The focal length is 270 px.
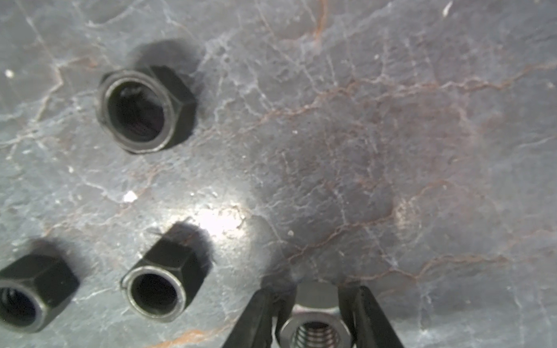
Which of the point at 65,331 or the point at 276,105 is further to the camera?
the point at 65,331

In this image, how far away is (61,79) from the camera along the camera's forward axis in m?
0.087

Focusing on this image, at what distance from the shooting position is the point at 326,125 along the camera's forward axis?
0.079 m

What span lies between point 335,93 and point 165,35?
50 millimetres

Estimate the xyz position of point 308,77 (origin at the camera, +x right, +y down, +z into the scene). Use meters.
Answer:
(0.009, -0.026, 0.075)

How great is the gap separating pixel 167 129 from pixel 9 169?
0.211 ft

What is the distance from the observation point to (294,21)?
0.232ft

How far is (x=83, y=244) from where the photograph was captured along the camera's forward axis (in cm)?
10.6

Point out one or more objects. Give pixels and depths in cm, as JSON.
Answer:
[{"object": "silver nut", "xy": [316, 335], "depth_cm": 9.8}]

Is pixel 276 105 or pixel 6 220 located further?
pixel 6 220

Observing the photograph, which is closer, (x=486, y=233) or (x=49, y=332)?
(x=486, y=233)

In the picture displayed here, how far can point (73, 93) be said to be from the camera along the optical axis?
8.8cm

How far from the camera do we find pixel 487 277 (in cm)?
8.6

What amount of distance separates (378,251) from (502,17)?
0.241 feet

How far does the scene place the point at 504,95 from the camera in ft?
0.221

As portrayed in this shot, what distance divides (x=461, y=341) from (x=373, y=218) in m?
0.059

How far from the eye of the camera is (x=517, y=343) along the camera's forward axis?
0.305 feet

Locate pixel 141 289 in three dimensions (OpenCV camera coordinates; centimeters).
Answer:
(-4.3, 3.4, 9.6)
